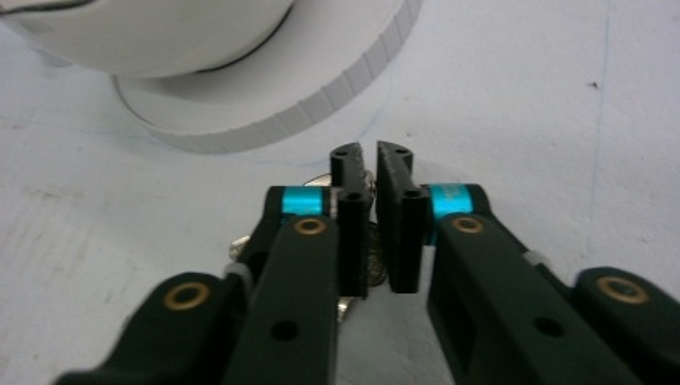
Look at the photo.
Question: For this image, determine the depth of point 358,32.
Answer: I'd estimate 0.137 m.

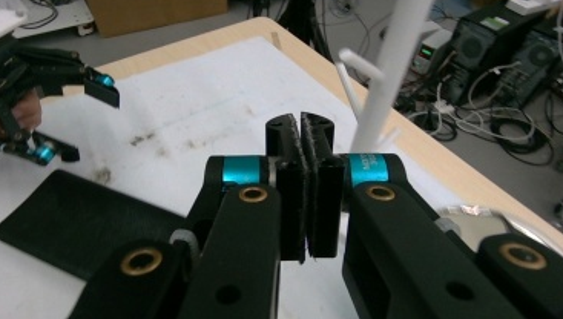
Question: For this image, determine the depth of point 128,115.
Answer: I'd estimate 0.463 m.

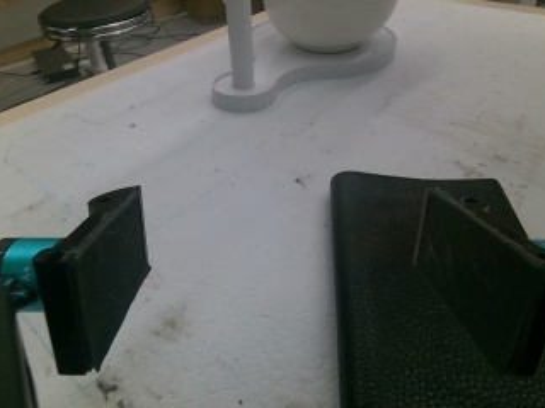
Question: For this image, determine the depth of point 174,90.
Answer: I'd estimate 0.357 m.

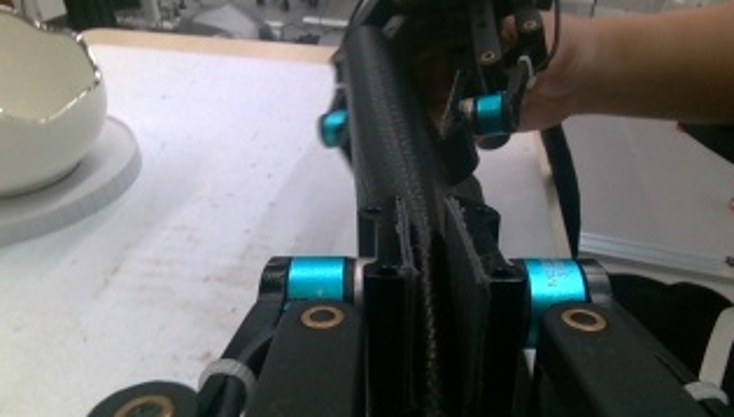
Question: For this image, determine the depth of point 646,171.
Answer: I'd estimate 1.755 m.

